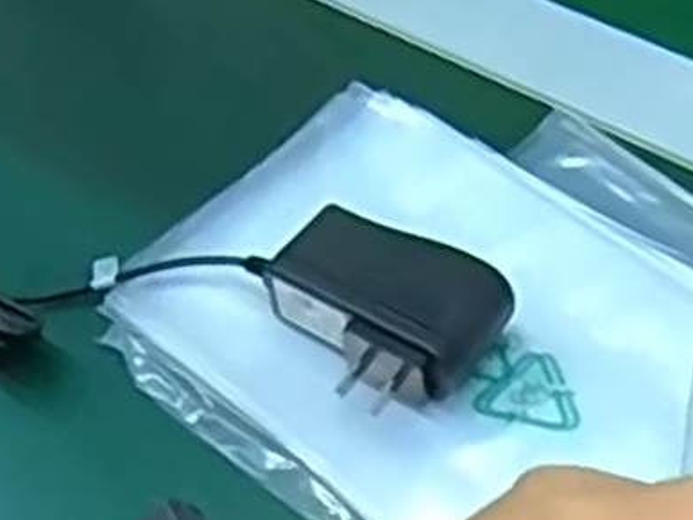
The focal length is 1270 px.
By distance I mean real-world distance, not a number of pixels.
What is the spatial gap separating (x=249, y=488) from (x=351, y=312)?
6.3 cm

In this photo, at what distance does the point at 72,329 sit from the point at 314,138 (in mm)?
117

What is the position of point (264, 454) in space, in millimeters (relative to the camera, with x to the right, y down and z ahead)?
(-26, 61, 400)

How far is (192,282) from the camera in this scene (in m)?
0.443

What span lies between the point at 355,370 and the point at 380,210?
0.248 ft

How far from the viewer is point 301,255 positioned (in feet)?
1.364

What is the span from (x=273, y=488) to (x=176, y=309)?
0.266ft

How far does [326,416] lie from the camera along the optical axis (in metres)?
0.397

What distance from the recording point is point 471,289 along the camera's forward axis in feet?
1.308

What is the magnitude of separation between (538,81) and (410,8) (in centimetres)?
8.3

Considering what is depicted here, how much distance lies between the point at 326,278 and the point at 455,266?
0.137ft

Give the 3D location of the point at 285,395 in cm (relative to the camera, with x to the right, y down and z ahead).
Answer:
(-2.0, 4.4, 41.0)

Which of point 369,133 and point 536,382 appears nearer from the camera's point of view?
point 536,382

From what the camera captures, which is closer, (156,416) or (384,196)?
(156,416)

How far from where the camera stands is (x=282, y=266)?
0.415 meters

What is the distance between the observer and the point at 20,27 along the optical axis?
0.801 m

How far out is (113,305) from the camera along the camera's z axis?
441 millimetres

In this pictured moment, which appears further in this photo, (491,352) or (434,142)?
(434,142)

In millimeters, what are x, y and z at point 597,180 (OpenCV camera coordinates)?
(93, -30, 468)

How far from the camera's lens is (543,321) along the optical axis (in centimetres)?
42.3

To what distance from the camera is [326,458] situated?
0.390m
